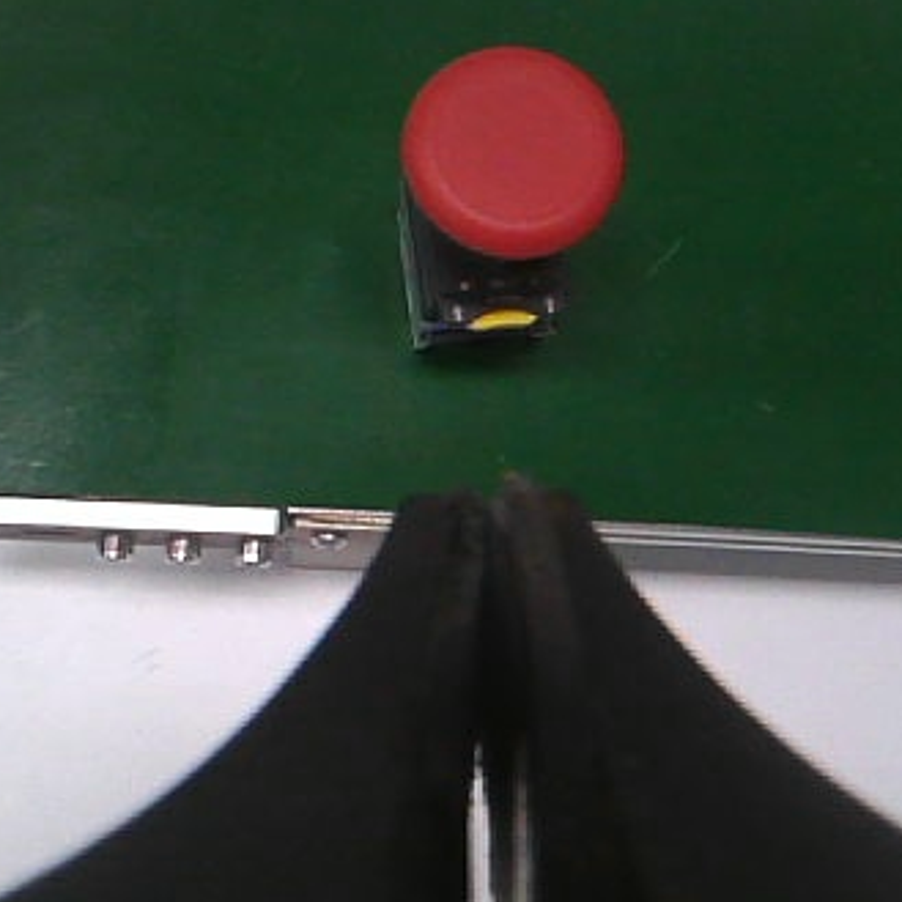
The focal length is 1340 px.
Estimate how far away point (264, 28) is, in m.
0.31
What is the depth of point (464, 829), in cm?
9.0
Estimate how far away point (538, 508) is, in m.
0.11
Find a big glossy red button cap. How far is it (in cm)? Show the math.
Position in the image: (511, 130)
Edges: (408, 117), (619, 187)
Size in pixels = sqrt((619 - 408)^2 + (187 - 117)^2) = 222 px
True size: about 4.0 cm
Distance = focal length * true size / size in pixels = 1340 * 4.0 / 222 = 24.1 cm
